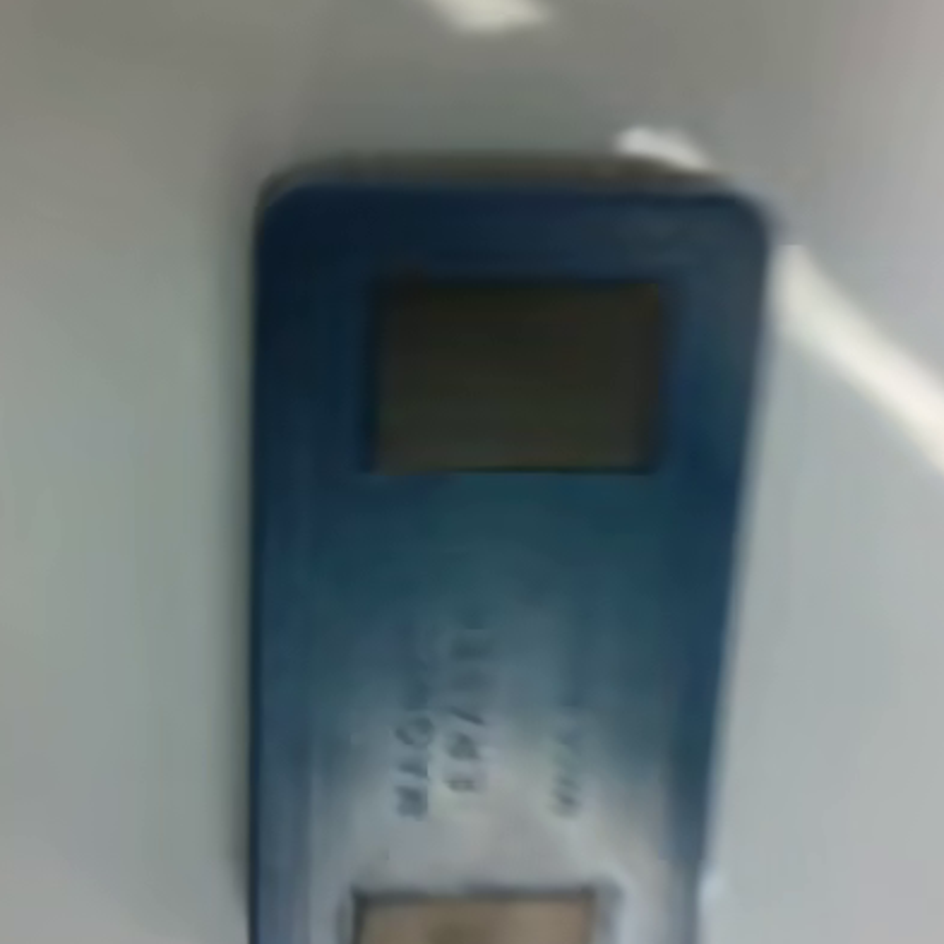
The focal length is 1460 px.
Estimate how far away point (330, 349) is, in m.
0.172
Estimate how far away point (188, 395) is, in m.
0.176
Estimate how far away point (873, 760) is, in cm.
19.9
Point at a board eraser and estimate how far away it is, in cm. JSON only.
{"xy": [510, 356], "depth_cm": 17.4}
